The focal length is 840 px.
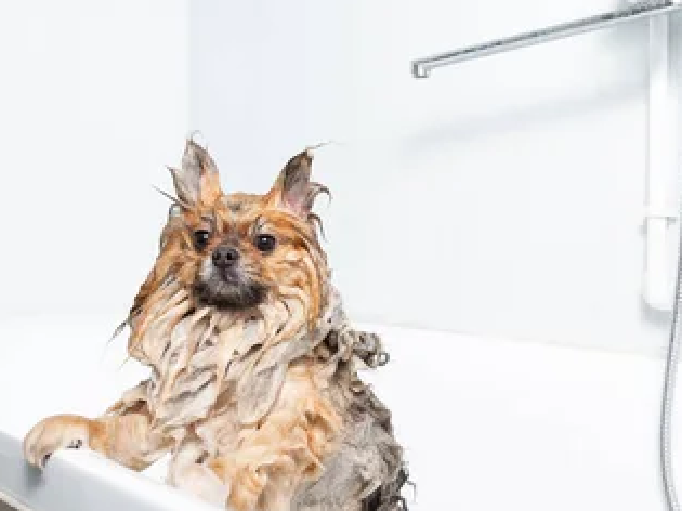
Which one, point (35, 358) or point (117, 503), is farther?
point (35, 358)

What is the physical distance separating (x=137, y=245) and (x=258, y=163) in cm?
37

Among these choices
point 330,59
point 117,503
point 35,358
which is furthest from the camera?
point 330,59

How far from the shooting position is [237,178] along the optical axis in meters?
2.10

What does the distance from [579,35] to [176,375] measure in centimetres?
87

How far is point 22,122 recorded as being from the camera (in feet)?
6.42

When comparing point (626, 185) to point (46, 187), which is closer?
point (626, 185)

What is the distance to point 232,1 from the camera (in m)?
2.08

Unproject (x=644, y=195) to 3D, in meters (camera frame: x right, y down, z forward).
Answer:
(0.44, -0.09, 1.18)

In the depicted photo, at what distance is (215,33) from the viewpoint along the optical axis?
7.03ft

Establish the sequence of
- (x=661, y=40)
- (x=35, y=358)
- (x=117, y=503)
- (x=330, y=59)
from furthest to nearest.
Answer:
(x=330, y=59)
(x=35, y=358)
(x=661, y=40)
(x=117, y=503)

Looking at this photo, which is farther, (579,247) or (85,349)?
(85,349)

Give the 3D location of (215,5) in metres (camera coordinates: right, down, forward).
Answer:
(-0.31, -0.63, 2.14)

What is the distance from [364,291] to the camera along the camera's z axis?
1701 millimetres

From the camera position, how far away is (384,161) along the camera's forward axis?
166 cm

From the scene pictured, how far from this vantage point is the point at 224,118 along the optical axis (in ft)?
6.97

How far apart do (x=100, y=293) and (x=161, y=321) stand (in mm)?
1404

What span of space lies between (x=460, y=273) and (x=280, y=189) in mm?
808

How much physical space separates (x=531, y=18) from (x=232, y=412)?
0.93 m

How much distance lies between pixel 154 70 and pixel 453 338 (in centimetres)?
120

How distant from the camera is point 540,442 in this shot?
3.66 feet

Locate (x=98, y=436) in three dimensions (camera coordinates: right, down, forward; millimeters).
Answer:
(-186, 140, 697)

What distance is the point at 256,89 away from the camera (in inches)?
79.2
